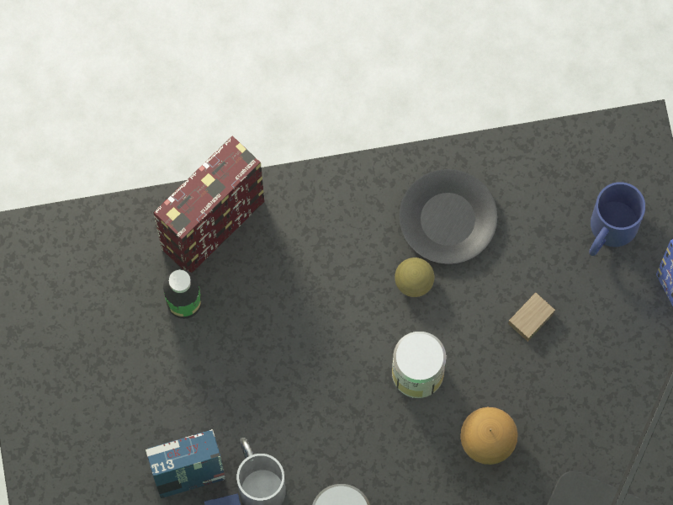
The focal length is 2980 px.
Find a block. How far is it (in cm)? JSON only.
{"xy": [532, 316], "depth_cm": 425.0}
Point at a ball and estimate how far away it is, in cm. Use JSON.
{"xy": [414, 277], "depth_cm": 422.9}
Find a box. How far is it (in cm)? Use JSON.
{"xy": [210, 205], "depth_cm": 410.2}
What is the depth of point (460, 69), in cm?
512.6
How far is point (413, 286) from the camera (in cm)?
423.3
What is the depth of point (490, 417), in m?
4.164
